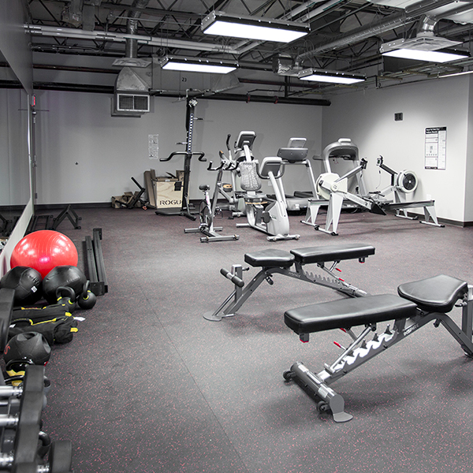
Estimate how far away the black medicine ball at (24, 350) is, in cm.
246.5
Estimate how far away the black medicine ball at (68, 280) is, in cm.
337.7
